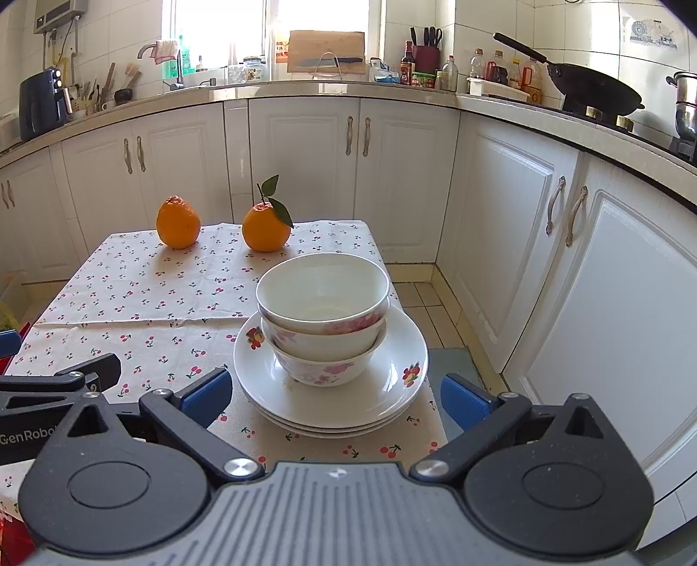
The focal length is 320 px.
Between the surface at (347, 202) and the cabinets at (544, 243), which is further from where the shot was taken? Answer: the surface at (347, 202)
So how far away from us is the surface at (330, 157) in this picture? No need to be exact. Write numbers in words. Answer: one thousand seventy-two millimetres
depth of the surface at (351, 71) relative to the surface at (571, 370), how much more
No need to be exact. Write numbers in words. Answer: six hundred seventeen millimetres
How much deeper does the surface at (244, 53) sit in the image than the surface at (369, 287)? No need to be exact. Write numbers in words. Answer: eight hundred fifty-eight millimetres
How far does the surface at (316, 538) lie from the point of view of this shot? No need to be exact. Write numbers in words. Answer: thirty-seven millimetres
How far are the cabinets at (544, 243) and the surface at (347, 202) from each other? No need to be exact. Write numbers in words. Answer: seven hundred thirty-seven millimetres
